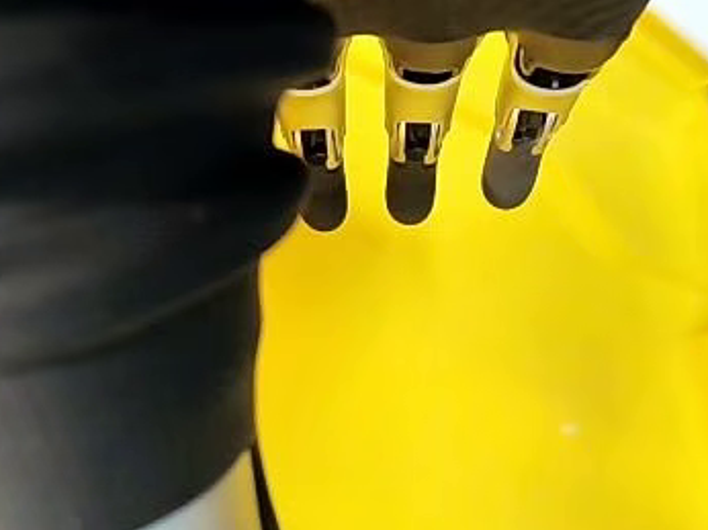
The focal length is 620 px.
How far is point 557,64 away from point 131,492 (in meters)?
0.09

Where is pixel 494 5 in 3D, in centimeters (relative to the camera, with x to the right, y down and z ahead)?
(1.8, -3.3, 7.8)

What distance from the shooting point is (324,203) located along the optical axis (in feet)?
0.51

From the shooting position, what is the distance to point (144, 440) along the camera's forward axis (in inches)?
2.42

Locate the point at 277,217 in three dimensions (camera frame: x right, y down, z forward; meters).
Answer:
(-0.008, -0.005, 0.063)

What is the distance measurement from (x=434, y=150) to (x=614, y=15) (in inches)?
2.80

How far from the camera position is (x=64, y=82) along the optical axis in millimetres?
46

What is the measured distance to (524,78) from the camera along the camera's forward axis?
117 millimetres

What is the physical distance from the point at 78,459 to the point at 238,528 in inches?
0.90

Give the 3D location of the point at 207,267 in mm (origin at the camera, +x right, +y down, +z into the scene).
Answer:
(-13, 0, 58)

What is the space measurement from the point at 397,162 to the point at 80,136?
11.2cm

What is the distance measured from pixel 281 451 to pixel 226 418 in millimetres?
97

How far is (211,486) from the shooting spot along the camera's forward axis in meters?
0.07

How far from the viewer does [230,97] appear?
55mm

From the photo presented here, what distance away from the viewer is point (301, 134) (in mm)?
141

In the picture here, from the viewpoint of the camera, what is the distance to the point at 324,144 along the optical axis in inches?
5.69

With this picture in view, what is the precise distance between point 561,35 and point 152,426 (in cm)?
7.4

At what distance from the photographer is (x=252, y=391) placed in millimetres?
72
